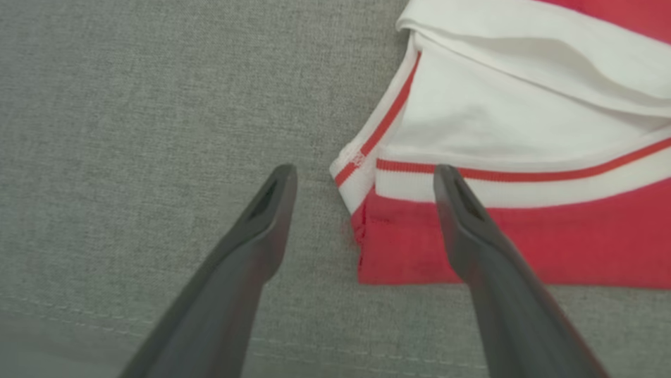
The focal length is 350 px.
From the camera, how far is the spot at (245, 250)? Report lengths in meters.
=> 0.077 m
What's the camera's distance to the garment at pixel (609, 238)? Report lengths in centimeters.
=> 12.6 cm
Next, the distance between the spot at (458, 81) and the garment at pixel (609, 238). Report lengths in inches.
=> 3.3 in
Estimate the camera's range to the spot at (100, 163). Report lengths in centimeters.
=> 14.6 cm
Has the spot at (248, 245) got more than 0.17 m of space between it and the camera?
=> no
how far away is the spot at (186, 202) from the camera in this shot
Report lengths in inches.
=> 5.6 in
